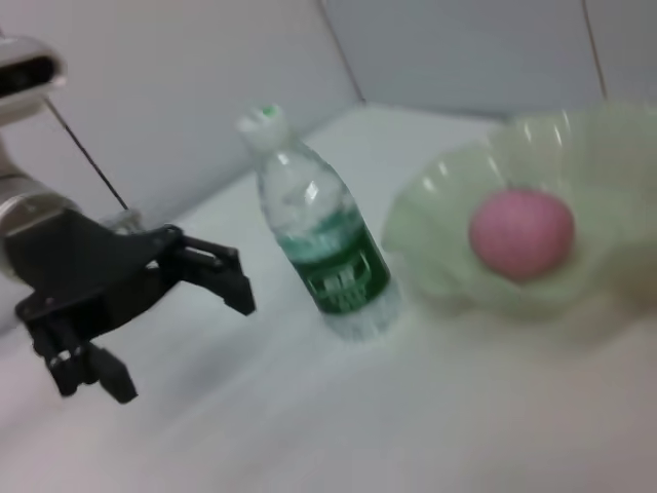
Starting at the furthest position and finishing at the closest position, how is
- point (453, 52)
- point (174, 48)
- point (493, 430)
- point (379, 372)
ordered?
point (174, 48)
point (453, 52)
point (379, 372)
point (493, 430)

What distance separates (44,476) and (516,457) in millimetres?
364

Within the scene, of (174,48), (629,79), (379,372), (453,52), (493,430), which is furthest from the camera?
(174,48)

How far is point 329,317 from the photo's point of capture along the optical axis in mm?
446

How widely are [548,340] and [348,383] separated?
132 mm

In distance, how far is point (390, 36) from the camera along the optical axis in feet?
2.394

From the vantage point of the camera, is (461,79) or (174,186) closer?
(461,79)

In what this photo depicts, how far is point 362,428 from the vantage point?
38.2 cm

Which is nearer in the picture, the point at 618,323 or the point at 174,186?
the point at 618,323

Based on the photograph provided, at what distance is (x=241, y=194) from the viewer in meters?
0.789

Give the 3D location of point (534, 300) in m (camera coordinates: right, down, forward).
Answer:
(0.114, 0.030, 0.358)

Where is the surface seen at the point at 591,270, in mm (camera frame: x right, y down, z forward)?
(136, 12, 333)

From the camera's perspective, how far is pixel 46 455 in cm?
50.6

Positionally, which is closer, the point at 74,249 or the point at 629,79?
the point at 74,249

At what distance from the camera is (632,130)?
44.1cm

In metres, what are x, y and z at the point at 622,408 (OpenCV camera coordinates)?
(0.146, 0.081, 0.318)

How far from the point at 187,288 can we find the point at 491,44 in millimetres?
383

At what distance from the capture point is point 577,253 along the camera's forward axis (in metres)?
0.424

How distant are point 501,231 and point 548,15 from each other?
22.7cm

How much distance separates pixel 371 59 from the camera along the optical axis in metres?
0.802

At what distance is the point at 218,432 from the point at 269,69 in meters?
0.542

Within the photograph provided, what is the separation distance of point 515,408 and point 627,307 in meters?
0.093

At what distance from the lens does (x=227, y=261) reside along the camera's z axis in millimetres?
366
